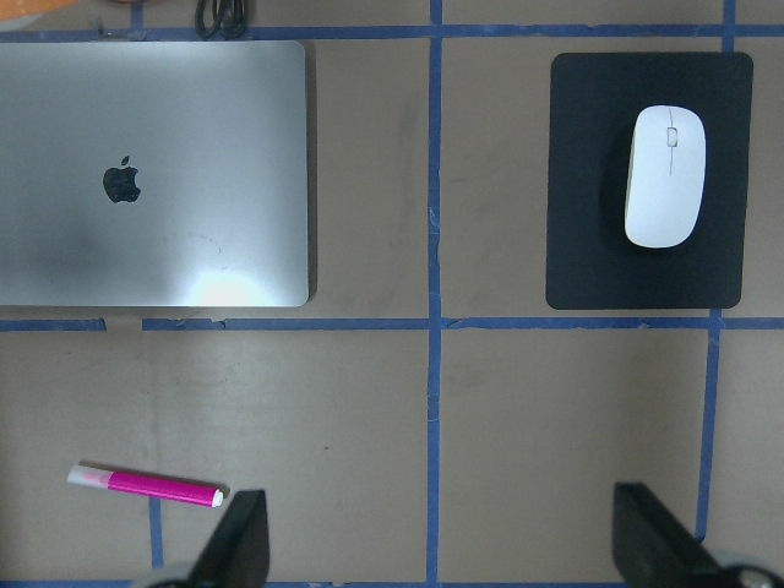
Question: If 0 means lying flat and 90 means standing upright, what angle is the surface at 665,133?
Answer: 12°.

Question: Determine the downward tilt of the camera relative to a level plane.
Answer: 83°.

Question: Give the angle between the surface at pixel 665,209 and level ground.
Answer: 10°.

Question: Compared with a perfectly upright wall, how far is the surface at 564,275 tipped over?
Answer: 90°.

